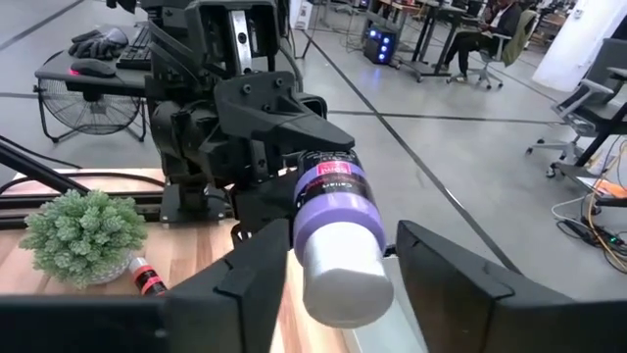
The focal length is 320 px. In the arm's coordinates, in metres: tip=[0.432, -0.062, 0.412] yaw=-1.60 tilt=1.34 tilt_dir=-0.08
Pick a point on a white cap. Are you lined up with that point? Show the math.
White cap: at (342, 279)
Where the gripper would land if it went straight down: (344, 231)
Error right in the image: about -0.003 m
Error up in the image: about -0.023 m
Image right, in the arm's axes = (cos(yaw), sin(yaw)) = (cos(-1.60), sin(-1.60)) = (-0.029, -1.000)
Image up, in the arm's axes = (-sin(yaw), cos(yaw)) = (1.000, -0.029)
Move = error right * image right + error up * image up = -0.003 * (-0.029, -1.000) + (-0.023) * (1.000, -0.029) = (-0.023, 0.004) m
Target = tip + move = (0.432, -0.062) + (-0.023, 0.004) = (0.409, -0.058) m
Length of the move = sqrt((-0.023)^2 + 0.004^2) = 0.023 m
Lined up (within 0.02 m)? 0.023 >= 0.02, so no
